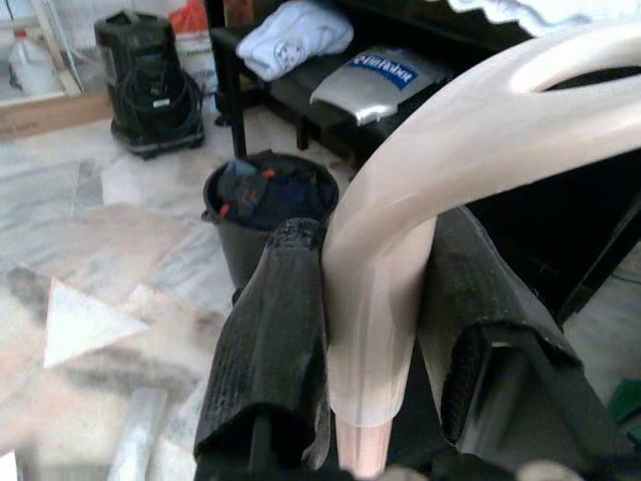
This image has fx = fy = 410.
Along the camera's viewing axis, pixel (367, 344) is 3 inches out.
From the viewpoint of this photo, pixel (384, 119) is 28 inches away.
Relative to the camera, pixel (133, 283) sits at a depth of 39 inches.
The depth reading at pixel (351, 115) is 28 inches.
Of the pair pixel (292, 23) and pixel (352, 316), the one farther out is pixel (292, 23).
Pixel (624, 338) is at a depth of 37 inches.
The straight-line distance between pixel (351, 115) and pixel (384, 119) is 2 inches.
